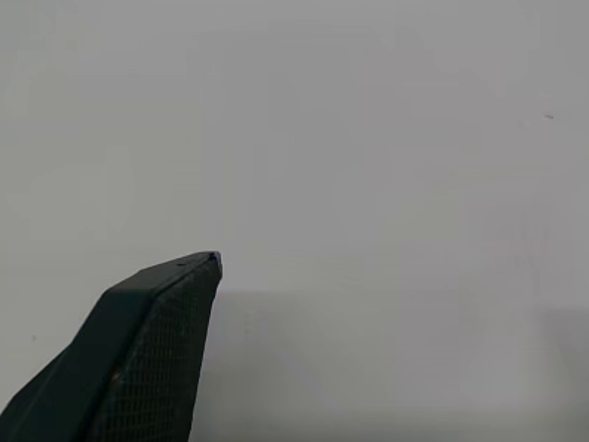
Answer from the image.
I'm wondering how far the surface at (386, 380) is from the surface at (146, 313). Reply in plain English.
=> About 0.059 m apart.
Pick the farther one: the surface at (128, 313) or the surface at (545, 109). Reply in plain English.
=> The surface at (545, 109) is more distant.
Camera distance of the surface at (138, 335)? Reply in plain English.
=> Its depth is about 0.071 m.
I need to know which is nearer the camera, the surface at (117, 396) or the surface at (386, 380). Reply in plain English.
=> The surface at (117, 396).
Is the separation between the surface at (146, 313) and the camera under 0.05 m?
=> No.
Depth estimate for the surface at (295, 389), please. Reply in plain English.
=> It's roughly 0.112 m from the lens.
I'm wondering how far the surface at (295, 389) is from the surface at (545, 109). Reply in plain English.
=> ~0.117 m
